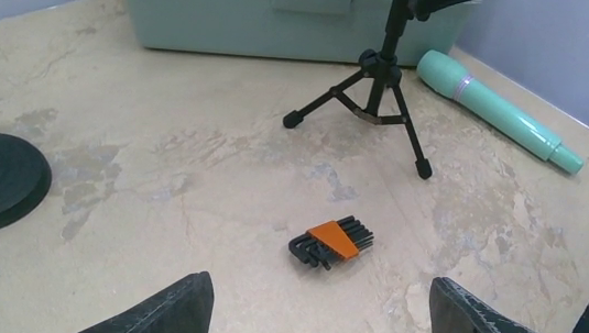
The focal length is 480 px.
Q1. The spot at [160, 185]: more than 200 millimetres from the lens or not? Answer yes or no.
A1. yes

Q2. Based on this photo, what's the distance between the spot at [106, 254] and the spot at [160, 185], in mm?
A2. about 85 millimetres

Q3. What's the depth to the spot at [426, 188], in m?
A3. about 0.498 metres

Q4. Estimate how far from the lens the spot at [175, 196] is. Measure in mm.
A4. about 459 millimetres

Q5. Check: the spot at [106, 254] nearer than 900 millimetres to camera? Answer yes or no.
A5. yes

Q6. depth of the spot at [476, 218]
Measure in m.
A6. about 0.477 metres

